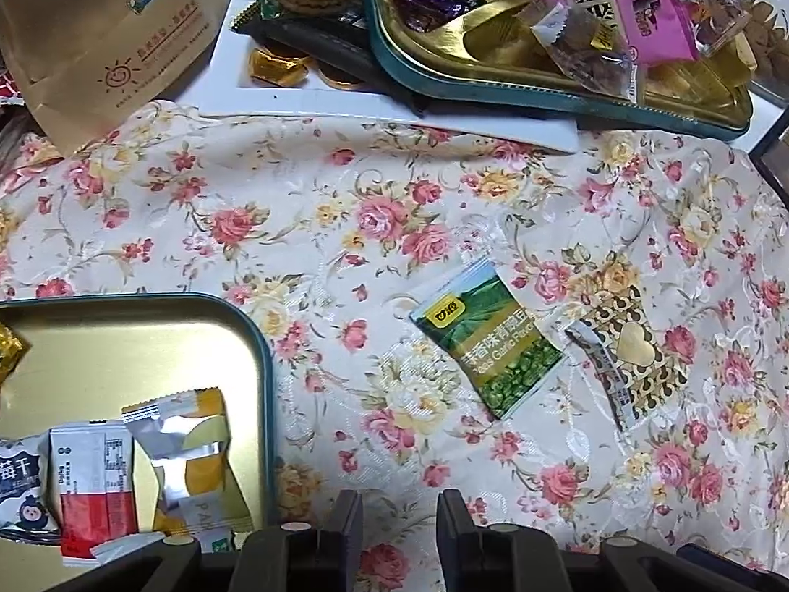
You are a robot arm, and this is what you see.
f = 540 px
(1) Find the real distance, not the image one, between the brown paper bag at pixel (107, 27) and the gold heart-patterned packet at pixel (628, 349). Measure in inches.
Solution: ~13.6 inches
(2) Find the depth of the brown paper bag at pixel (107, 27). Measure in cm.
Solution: ~21.8 centimeters
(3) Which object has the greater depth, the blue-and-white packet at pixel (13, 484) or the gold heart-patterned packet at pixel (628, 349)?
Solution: The gold heart-patterned packet
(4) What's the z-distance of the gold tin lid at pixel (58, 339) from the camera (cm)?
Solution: ~25.2 centimeters
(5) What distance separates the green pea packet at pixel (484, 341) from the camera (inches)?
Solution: ~10.9 inches
